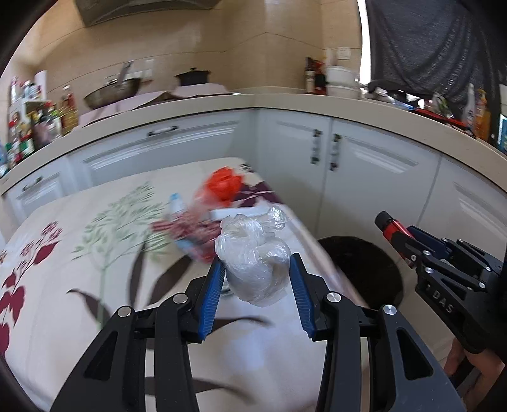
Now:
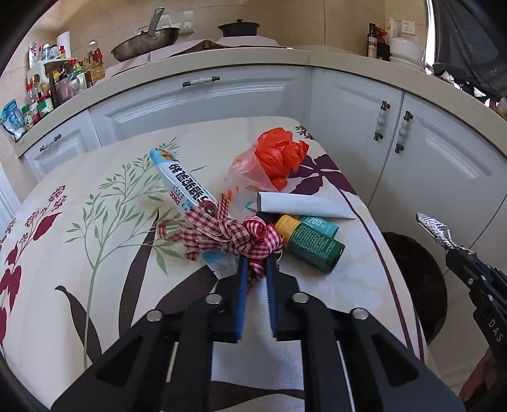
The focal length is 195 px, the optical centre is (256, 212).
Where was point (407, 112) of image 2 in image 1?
[335, 135]
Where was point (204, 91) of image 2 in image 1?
[166, 139]
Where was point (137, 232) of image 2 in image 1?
[133, 245]
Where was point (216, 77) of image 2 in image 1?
[175, 126]
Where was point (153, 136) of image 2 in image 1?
[128, 180]
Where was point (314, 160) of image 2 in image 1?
[253, 187]
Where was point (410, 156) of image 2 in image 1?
[344, 171]
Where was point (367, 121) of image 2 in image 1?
[303, 149]
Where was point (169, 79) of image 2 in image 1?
[135, 130]
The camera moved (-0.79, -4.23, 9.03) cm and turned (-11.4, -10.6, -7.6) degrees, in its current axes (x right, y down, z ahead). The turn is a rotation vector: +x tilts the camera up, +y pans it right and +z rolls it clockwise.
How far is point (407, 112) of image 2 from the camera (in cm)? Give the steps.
In image 1: (335, 135)
Lens distortion: too large to triangulate
Depth ≈ 30.8 cm
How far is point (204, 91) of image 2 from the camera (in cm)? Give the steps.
In image 1: (166, 139)
Lens distortion: too large to triangulate
Depth ≈ 52.5 cm
